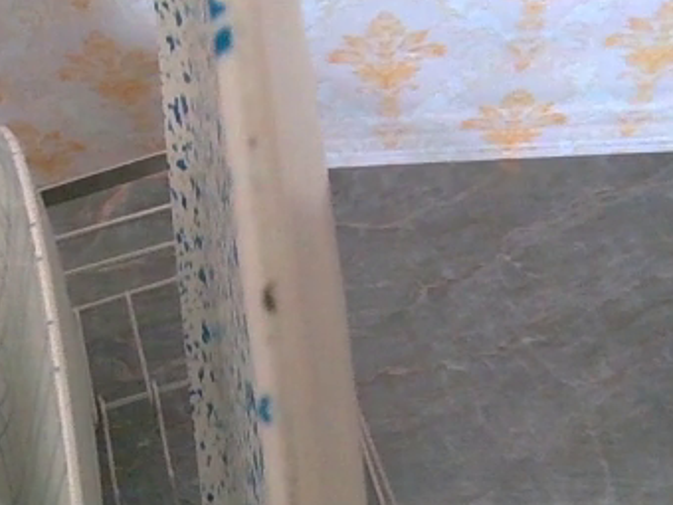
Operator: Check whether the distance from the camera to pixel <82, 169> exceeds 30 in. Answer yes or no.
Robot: no
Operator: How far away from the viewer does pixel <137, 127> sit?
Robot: approximately 18.0 in
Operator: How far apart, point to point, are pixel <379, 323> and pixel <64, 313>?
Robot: approximately 10.0 in
